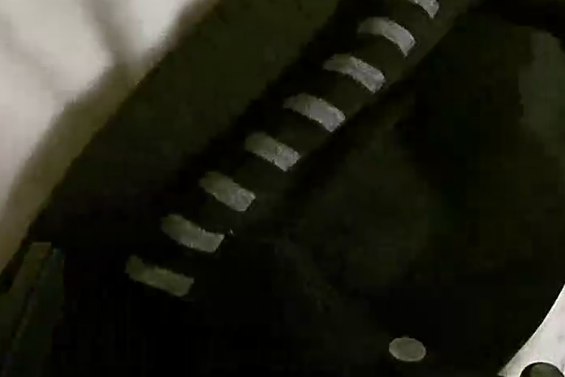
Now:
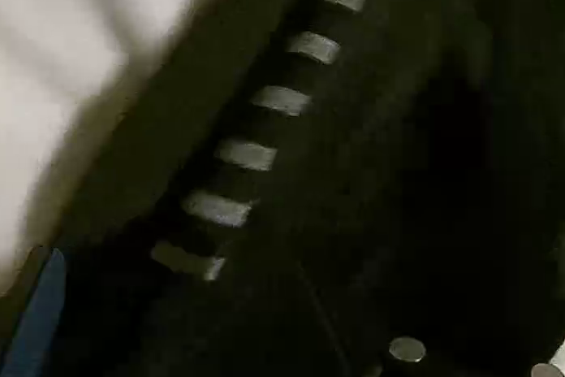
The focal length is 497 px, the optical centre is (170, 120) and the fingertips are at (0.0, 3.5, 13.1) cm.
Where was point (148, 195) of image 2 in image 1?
[136, 200]
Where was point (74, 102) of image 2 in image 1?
[60, 103]
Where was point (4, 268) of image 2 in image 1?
out of view
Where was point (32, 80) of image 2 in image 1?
[22, 77]
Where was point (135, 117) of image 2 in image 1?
[116, 125]
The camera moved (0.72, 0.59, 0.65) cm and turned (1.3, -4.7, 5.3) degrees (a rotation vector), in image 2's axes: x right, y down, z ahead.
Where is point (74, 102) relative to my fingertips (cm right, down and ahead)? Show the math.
Same point in image 1: (60, 103)
Lens distortion: small
With the camera's turn undone = (60, 103) rotated by (-1.3, 4.7, -5.3) degrees = (102, 123)
Parallax in x = 102 - 74 = 28 px
Pixels from centre = 102 - 170 = -68 px
Depth = (focal length · move right - pixels from centre · move ahead) / parallax = (497 · 0.72 - (-68) · 0.65) / 28 = (357.84 - (-44.2)) / 28 = 402.04 / 28 = 14.4 cm
Right of the camera = (x - centre x) · depth / focal length = (74 - 170) · 14.4 / 497 = -2.8 cm
Down from the camera = (y - centre y) · depth / focal length = (102 - 120) · 14.4 / 497 = -0.5 cm
From the fingertips = (right, down, depth) - fingertips = (-2.8, -0.5, 14.4) - (0.0, 3.5, 13.1) = (-2.8, -4.0, 1.3) cm
Would the fingertips close on that exact spot? no
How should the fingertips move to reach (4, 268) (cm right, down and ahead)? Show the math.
Same point in image 1: out of view, so can't triangulate
Depth by eye ≈ 14.3 cm
Right of the camera ≈ -5.2 cm
Down from the camera ≈ 4.6 cm
From the fingertips = (right, down, depth) - fingertips = (-5.2, 4.6, 14.3) - (0.0, 3.5, 13.1) = (-5.2, 1.1, 1.2) cm
Would the fingertips close on that exact spot? no
